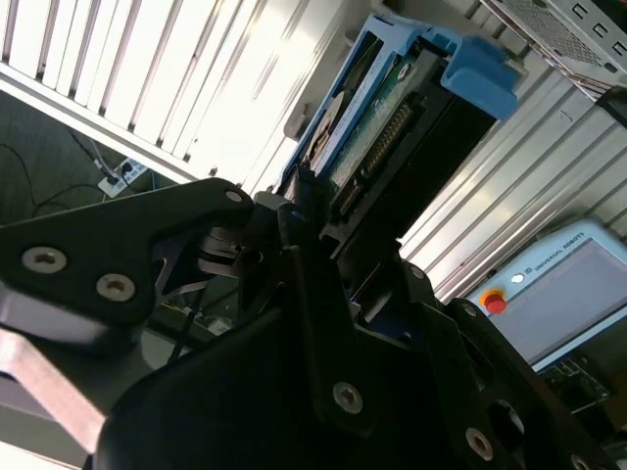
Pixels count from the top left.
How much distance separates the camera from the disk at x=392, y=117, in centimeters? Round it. The disk at x=392, y=117 sits 11 cm from the camera.
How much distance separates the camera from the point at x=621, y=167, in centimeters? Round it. The point at x=621, y=167 sits 51 cm from the camera.
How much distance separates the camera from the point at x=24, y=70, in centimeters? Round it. The point at x=24, y=70 sits 48 cm from the camera.
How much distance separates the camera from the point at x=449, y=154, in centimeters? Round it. The point at x=449, y=154 sits 11 cm from the camera.
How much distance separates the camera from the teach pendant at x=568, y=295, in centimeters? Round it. The teach pendant at x=568, y=295 sits 59 cm from the camera.
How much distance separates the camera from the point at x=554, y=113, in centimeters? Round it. The point at x=554, y=113 sits 48 cm from the camera.
